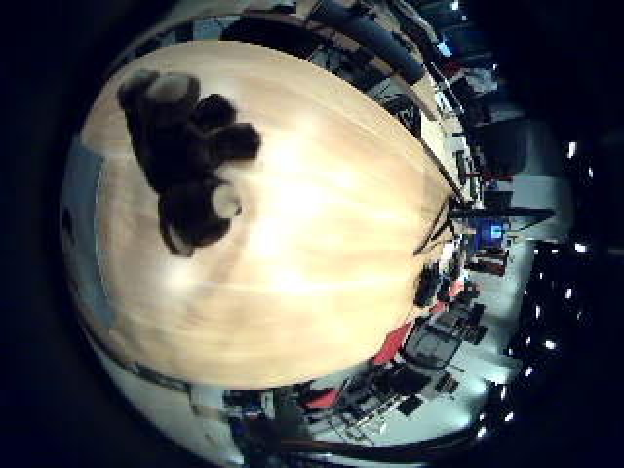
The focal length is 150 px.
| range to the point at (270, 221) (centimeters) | 20.2 |
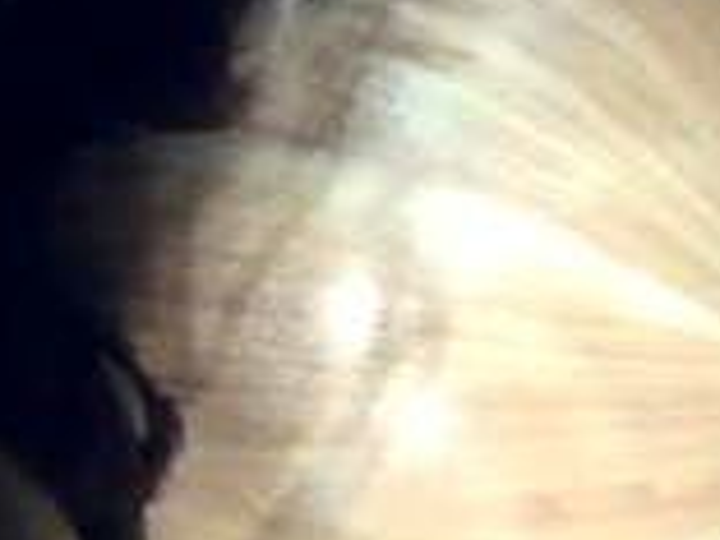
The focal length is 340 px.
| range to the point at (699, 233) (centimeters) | 8.2 |
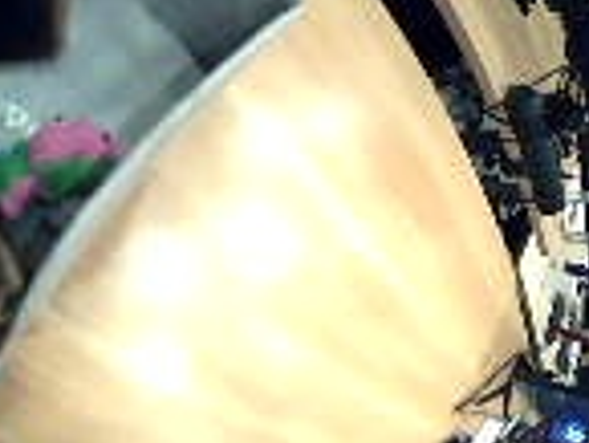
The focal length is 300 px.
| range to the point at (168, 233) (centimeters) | 27.5 |
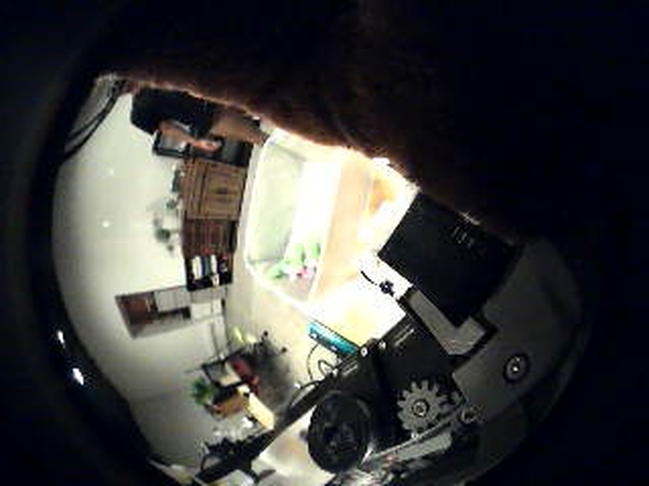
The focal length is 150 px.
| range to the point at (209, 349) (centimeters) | 244.2 |
